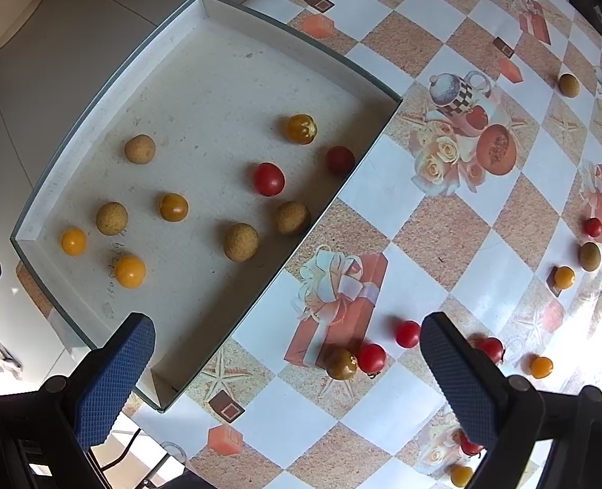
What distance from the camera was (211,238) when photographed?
9.10 inches

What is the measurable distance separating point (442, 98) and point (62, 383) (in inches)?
12.27

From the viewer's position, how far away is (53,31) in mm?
901

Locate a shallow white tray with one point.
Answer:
[87, 116]

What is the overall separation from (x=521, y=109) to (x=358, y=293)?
0.801ft

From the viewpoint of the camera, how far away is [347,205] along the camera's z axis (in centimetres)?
23.7

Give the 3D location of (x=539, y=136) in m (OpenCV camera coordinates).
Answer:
(0.240, -0.102, 0.235)

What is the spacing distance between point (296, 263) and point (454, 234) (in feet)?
0.419

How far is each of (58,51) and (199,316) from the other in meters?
1.486

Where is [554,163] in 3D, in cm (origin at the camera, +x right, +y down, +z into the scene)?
(25.4, -7.5, 23.3)

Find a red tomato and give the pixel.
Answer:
(371, 358)

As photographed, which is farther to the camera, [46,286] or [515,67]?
[515,67]

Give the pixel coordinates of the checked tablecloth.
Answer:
(443, 234)

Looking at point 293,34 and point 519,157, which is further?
point 519,157

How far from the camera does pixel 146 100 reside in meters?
0.238

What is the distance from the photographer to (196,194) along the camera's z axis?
0.763 ft

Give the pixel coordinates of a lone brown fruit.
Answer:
[568,85]

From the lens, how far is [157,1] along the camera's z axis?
2.893 feet

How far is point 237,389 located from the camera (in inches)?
9.01

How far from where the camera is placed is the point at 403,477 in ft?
0.714

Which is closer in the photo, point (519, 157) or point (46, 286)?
point (46, 286)
